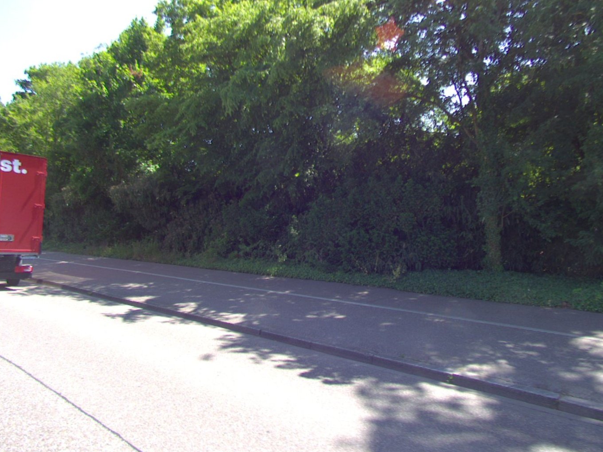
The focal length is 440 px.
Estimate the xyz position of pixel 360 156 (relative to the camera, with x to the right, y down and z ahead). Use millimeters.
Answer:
(1885, -2177, 14088)

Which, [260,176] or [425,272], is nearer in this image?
[425,272]

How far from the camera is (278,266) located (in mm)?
13007

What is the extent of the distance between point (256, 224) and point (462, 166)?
6.52m

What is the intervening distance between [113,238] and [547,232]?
62.0 ft

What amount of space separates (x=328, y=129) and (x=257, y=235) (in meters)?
4.24

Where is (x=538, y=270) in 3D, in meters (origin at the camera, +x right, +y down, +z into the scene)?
(6.86, 1.25, 12.76)

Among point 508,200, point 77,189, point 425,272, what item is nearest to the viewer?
point 508,200

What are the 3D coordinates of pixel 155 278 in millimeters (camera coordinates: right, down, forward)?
(-4591, 1599, 13974)

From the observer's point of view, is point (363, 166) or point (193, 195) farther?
point (193, 195)

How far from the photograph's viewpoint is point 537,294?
849 cm

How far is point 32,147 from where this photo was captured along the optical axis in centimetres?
3784

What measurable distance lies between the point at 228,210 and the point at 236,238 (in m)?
3.59

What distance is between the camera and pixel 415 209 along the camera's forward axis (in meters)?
10.8

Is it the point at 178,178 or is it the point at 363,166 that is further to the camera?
the point at 178,178

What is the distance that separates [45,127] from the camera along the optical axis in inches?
1325

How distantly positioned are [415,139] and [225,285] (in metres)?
6.90

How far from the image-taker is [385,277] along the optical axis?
35.6 feet

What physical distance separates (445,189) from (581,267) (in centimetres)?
402

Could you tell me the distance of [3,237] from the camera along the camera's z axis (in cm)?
1036

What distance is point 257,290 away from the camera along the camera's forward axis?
11.1m

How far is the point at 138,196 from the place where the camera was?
18.2 meters

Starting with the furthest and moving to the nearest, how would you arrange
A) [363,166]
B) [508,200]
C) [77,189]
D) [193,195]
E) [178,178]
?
[77,189]
[178,178]
[193,195]
[363,166]
[508,200]
